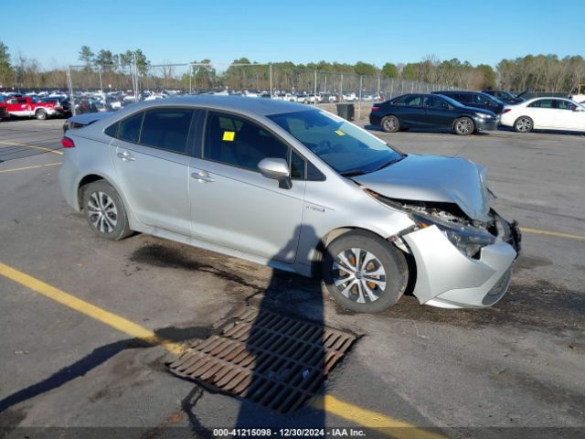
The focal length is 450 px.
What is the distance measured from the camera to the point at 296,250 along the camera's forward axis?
4.05 m

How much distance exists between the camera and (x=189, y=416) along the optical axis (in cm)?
266

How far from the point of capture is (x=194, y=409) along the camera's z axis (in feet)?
8.92

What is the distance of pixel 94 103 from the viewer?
2403 centimetres

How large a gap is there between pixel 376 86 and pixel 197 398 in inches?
1206

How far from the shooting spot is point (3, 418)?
104 inches

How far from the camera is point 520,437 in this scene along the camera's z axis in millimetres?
2512

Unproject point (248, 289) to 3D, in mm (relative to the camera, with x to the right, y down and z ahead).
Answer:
(-425, 671, 4312)

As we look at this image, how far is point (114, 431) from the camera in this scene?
100.0 inches

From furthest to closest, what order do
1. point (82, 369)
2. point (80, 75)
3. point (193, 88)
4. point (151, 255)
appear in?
point (80, 75) > point (193, 88) > point (151, 255) > point (82, 369)

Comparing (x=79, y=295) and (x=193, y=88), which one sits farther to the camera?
(x=193, y=88)

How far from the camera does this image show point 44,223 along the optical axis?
245 inches

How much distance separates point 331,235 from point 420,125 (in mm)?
16027

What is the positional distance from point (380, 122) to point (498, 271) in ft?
54.9

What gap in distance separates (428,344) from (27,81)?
86.9 meters

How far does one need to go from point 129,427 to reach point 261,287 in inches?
77.4

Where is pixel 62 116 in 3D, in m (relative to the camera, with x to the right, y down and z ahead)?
(-14.53, -6.50, 28.42)

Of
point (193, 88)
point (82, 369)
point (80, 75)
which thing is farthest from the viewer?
point (80, 75)

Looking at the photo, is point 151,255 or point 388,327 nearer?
point 388,327

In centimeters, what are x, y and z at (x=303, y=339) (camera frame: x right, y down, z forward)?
(9, 93, 348)

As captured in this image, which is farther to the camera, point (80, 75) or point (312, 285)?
point (80, 75)

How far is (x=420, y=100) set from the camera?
18.6 meters

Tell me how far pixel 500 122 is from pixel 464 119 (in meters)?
3.93
